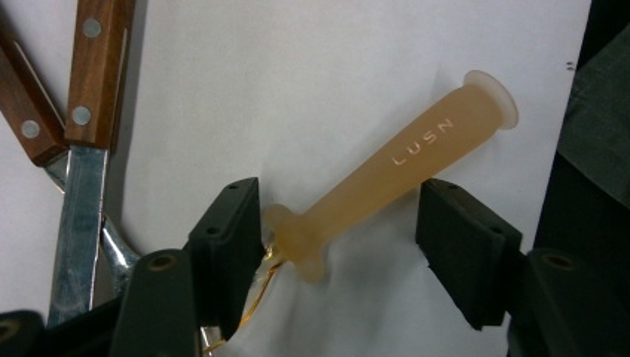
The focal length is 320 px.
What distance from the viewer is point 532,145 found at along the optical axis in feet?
0.350

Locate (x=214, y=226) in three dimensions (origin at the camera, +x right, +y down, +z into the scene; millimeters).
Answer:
(-22, 10, 70)

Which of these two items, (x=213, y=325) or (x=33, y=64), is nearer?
(x=213, y=325)

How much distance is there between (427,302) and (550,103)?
0.078m

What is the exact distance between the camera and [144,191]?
11.2 centimetres

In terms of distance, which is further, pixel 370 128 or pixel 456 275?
pixel 370 128

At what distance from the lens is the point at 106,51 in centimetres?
10.2

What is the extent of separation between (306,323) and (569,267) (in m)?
0.079

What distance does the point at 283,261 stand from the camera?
0.103 meters

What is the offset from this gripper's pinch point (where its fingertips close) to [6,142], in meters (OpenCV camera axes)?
(-0.120, -0.021, 0.001)

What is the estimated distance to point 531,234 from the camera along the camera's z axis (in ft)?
0.354

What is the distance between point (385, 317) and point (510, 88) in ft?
0.287

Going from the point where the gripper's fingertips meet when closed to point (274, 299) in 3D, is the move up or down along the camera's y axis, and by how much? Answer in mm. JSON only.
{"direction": "down", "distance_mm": 34}

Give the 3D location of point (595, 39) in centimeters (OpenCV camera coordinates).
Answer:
(14.0, -7.0, 16.1)

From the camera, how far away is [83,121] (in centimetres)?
10.1

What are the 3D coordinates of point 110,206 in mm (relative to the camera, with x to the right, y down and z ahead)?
(-72, 10, 112)

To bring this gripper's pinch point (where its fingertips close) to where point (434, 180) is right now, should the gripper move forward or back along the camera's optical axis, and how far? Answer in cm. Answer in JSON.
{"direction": "back", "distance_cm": 2.1}

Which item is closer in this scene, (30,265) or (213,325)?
(213,325)

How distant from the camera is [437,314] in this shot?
109 millimetres

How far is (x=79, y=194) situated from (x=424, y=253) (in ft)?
0.379

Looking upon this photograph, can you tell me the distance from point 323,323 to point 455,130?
0.251 feet

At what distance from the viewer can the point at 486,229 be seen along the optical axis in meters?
0.065

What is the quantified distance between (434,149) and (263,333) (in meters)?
0.084

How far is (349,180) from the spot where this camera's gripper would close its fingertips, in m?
0.012

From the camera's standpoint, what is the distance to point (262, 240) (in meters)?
0.103
